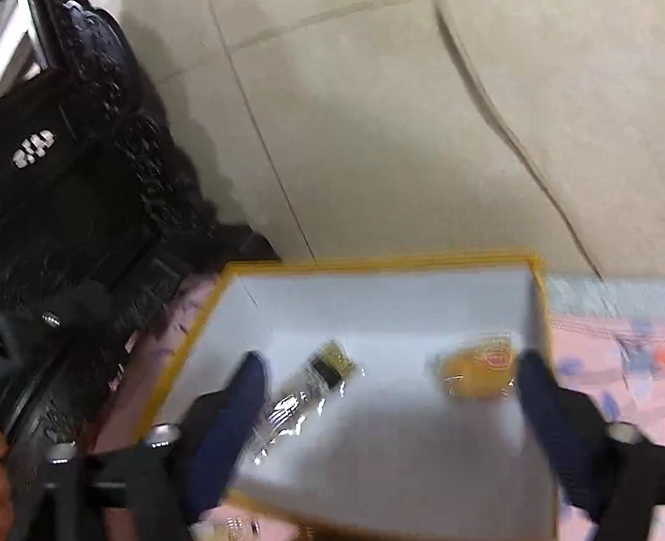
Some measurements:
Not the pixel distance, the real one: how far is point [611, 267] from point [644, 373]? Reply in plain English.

Approximately 140 millimetres.

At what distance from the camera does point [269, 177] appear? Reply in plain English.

I'd say 493 millimetres.

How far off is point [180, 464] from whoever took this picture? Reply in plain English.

Its depth is about 78 millimetres.

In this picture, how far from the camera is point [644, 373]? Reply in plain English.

Point [644, 373] sits about 271 millimetres away.

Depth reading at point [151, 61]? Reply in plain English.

Maybe 431 millimetres.

